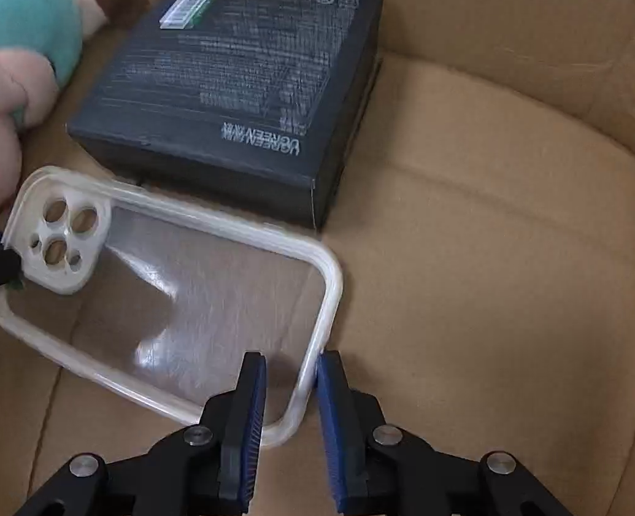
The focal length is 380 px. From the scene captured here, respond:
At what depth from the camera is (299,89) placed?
113 mm

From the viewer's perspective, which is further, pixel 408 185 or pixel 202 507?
pixel 408 185

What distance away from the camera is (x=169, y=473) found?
2.41 inches

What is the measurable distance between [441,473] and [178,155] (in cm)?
11.3

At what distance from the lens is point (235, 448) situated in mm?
72

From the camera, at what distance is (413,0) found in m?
0.14

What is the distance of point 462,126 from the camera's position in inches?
6.03

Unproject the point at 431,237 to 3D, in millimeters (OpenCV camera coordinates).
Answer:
(44, -8, 140)

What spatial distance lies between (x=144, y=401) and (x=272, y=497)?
60mm

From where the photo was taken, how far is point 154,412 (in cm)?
12.8

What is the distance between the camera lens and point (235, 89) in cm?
11.4

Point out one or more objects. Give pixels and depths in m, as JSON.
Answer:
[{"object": "black carton", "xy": [240, 96], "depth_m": 0.113}, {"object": "cardboard box", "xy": [502, 267], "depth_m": 0.136}]

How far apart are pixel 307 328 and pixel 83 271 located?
100 millimetres

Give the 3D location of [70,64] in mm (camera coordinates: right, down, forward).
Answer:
(-138, -112, 160)

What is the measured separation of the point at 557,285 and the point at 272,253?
0.382 feet

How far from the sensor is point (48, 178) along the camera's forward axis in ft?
0.47

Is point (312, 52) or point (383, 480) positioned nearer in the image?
point (383, 480)

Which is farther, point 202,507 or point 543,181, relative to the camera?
point 543,181
